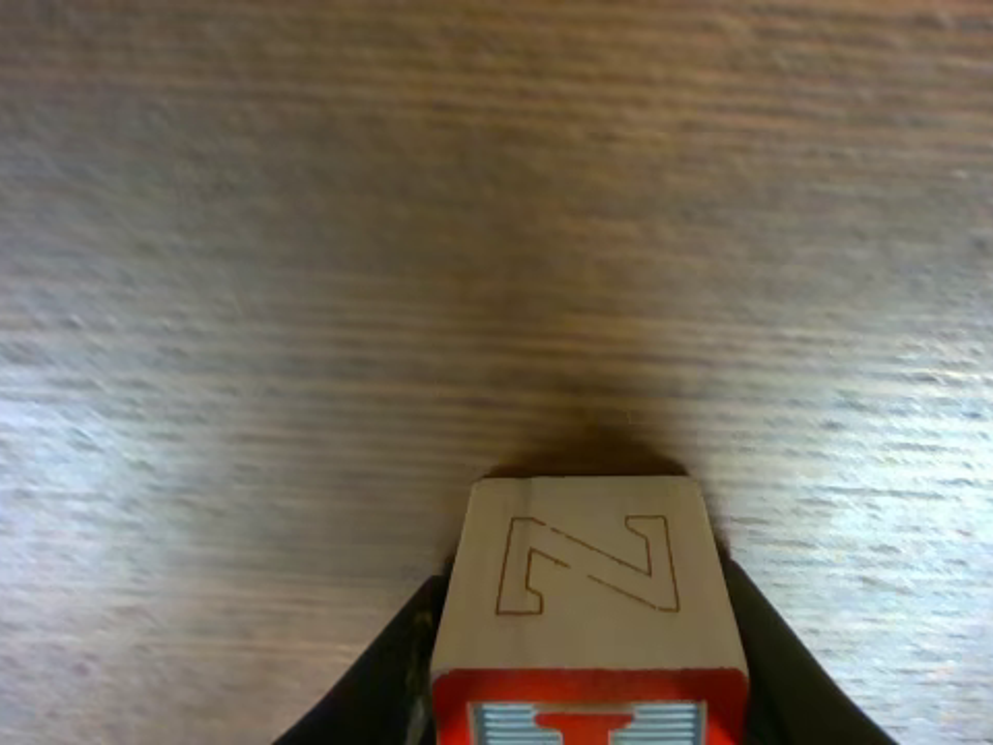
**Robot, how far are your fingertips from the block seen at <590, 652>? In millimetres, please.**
Roughly 33 millimetres.

